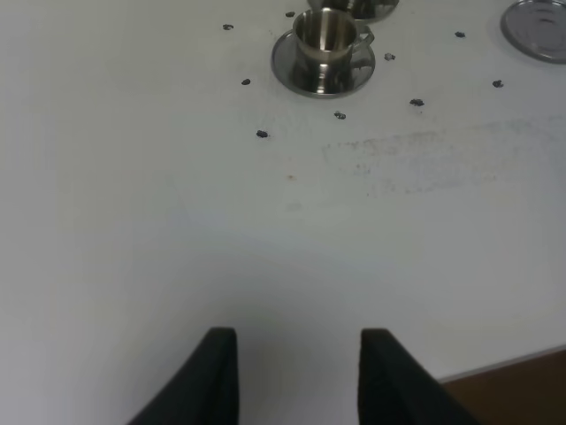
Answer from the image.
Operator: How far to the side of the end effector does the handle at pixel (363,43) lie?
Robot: Right by 2.6 inches
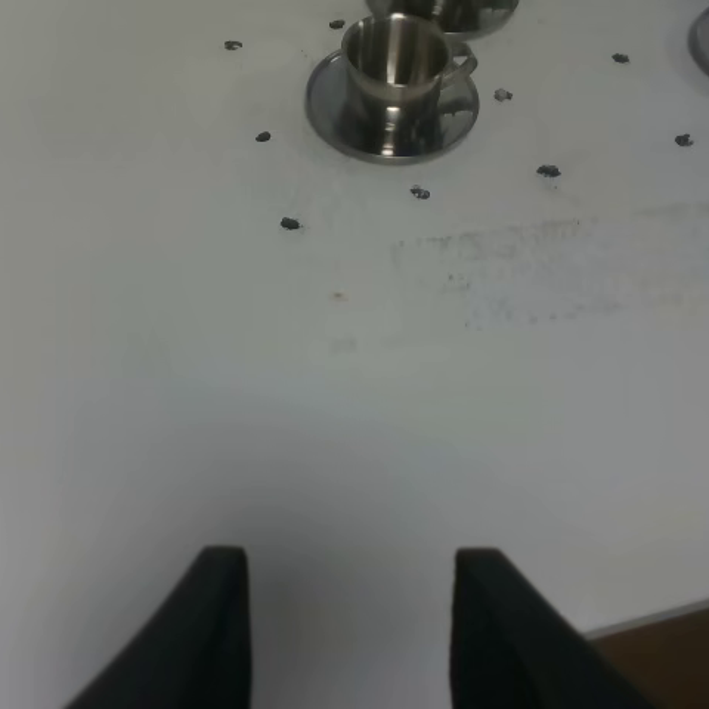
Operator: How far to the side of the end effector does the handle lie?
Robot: Right by 2.6 inches
